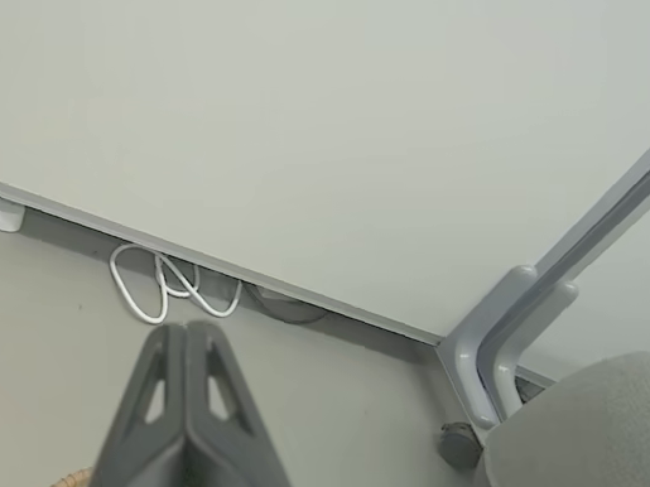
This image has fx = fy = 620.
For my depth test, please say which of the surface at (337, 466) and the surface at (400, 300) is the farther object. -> the surface at (400, 300)
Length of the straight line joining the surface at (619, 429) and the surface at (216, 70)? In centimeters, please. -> 54.3 cm
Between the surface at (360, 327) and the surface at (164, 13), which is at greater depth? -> the surface at (360, 327)
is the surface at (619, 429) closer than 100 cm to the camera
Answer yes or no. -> yes
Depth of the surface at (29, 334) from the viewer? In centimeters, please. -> 65.8 cm
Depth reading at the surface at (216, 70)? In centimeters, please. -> 69.0 cm
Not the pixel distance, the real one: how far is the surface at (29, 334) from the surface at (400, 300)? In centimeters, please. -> 52.5 cm
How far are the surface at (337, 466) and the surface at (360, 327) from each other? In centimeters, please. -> 31.8 cm
